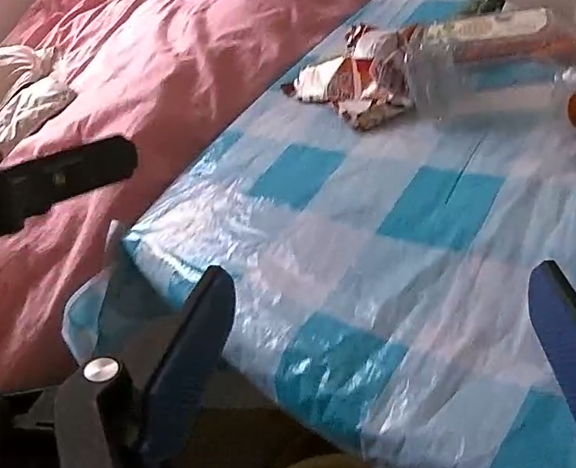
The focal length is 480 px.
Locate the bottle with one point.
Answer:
[507,72]

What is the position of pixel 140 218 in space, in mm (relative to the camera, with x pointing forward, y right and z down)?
(379, -120, -10)

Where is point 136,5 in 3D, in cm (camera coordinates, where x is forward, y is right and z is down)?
(89.1, -33.5, -45.4)

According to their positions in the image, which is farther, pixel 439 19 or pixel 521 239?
pixel 439 19

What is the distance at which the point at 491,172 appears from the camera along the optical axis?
0.25 meters

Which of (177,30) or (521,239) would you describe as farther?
(177,30)

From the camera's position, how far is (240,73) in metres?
0.44

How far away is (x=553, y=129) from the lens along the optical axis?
0.24 m

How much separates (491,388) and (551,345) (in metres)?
0.09

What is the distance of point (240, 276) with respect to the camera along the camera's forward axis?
28.2 cm

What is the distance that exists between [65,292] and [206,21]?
0.36m

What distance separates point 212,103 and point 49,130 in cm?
27.2

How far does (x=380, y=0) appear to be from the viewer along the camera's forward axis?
18.23 inches

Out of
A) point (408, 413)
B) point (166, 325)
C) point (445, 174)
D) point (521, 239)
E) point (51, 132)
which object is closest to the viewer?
point (166, 325)

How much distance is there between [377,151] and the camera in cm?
30.4

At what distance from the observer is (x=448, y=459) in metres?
0.16

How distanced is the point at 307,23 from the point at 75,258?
0.33 meters

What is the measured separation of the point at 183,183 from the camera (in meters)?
0.39
